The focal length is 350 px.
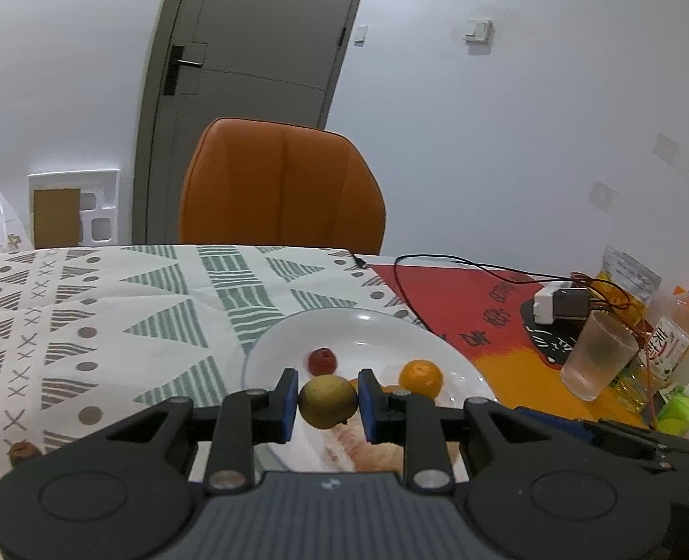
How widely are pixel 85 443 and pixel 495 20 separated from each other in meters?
1.194

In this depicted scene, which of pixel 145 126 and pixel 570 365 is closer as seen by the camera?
pixel 570 365

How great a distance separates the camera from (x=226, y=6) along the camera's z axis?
1.112m

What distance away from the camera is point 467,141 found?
943 mm

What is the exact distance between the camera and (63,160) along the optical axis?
1.092 m

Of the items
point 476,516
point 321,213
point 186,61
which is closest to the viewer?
point 476,516

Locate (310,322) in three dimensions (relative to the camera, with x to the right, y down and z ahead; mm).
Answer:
(-30, 37, 301)

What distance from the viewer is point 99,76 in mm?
1007

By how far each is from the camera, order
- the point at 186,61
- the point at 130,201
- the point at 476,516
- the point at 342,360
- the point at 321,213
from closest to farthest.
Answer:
the point at 476,516 < the point at 342,360 < the point at 321,213 < the point at 186,61 < the point at 130,201

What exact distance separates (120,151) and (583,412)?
1.705 meters

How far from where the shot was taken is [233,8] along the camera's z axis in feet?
3.703

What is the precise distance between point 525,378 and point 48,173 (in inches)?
68.25

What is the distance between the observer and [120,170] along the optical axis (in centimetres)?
126.4

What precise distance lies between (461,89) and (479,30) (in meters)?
0.214

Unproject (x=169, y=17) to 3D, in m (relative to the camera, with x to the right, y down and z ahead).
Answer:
(-0.707, -1.111, 1.019)

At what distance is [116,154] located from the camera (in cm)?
122.4

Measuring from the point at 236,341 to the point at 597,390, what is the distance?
0.438 meters

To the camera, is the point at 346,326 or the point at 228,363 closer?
the point at 228,363

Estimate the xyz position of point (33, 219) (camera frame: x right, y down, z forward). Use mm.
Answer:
(-1354, -286, 1068)

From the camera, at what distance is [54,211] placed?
1.122 m

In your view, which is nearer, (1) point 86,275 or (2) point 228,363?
(2) point 228,363

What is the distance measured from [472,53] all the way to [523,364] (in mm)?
940

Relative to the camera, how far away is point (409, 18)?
1.075 metres
